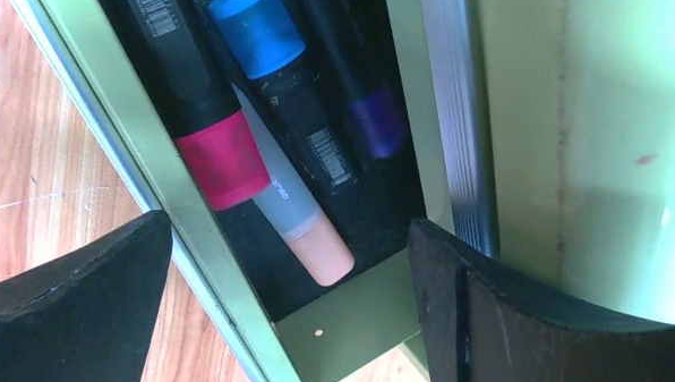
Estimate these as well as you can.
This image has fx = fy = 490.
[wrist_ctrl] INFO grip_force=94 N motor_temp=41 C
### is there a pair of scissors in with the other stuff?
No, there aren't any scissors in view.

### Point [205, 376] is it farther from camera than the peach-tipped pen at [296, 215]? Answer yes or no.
Yes.

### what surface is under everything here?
a wood-grain surface, maybe a table or floor

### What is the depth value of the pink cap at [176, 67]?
Roughly 16.3 cm.

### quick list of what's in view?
several markers, a green case with a dark inside, gripper fingers, wood-grain surface

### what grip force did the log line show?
94 N

